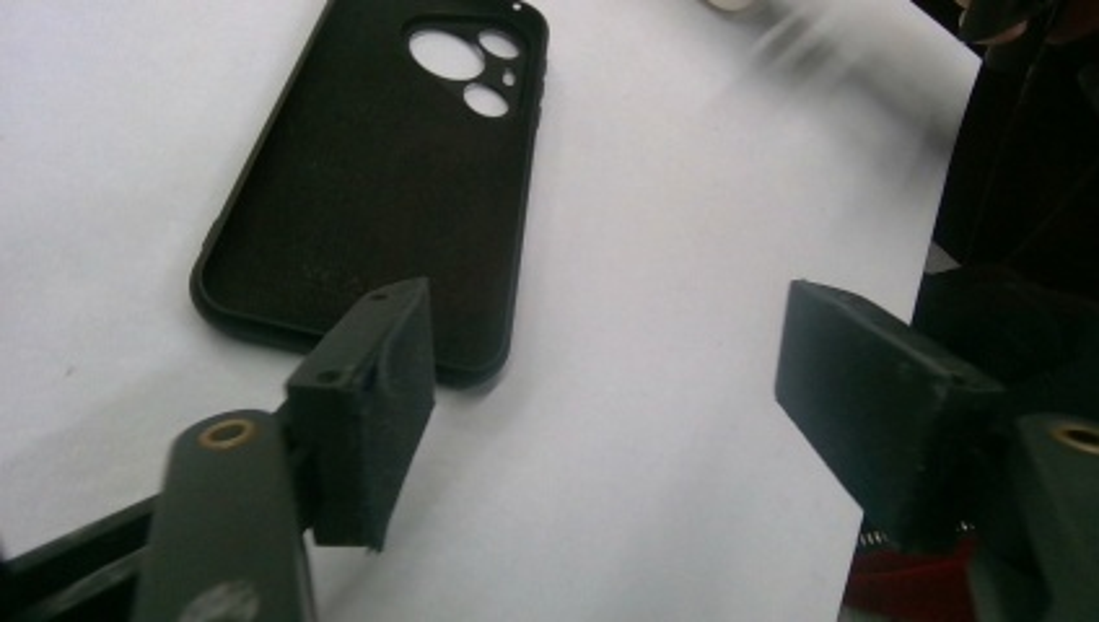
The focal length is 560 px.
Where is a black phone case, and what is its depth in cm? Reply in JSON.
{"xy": [379, 195], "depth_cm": 16.8}
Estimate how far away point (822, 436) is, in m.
0.089
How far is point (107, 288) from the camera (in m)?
0.130
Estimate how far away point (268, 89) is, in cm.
17.5
